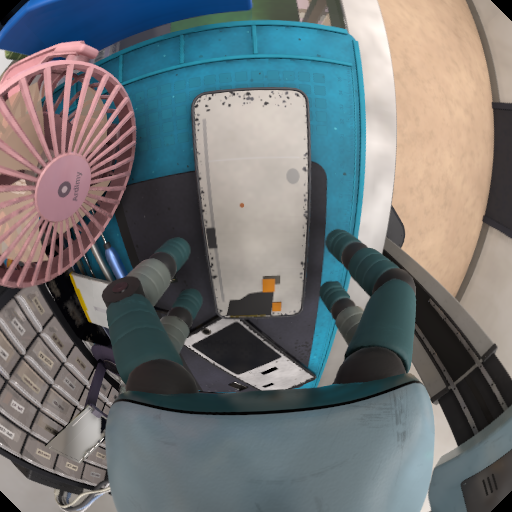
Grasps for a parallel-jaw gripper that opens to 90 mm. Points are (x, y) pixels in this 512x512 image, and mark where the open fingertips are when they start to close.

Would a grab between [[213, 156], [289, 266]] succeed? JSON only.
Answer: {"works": false, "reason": "too_narrow"}

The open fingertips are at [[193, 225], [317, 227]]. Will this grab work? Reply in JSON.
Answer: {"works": true}

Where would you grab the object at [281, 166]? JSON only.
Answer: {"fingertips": [[186, 220], [323, 213]]}

